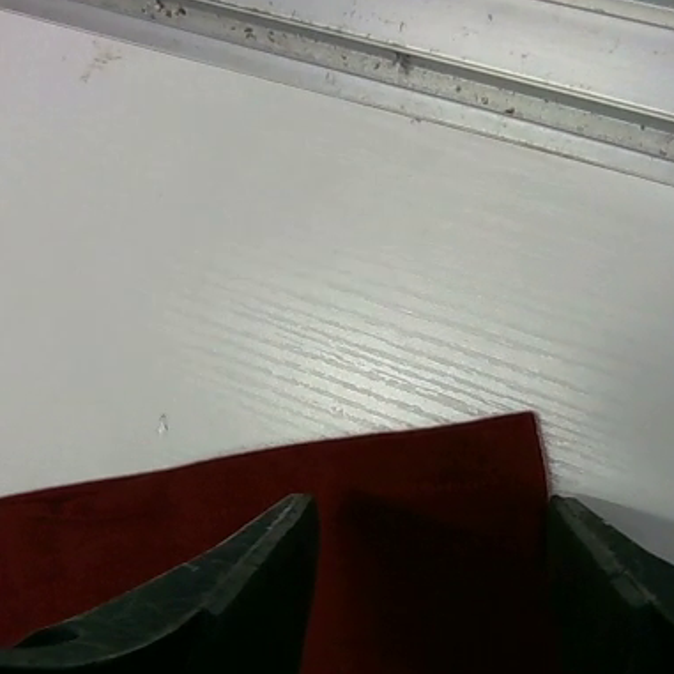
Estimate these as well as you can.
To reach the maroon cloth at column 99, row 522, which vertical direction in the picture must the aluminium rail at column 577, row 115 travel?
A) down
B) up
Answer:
A
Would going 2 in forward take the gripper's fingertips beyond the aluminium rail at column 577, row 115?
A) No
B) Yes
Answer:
A
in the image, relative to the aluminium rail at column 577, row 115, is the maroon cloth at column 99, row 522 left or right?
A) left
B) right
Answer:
A
